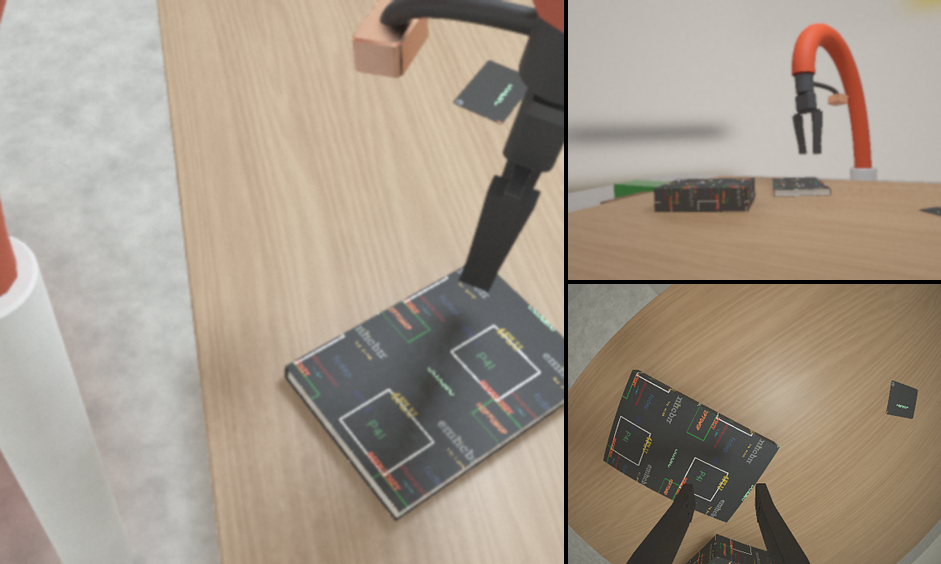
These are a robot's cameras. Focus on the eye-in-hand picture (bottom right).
Up/down (gripper camera) from the tool axis to the card at pixel x=901, y=400 - Up
left/right shift for the card at pixel x=901, y=400 - Right 28.3cm
the card at pixel x=901, y=400 distance along gripper axis - 10.6cm
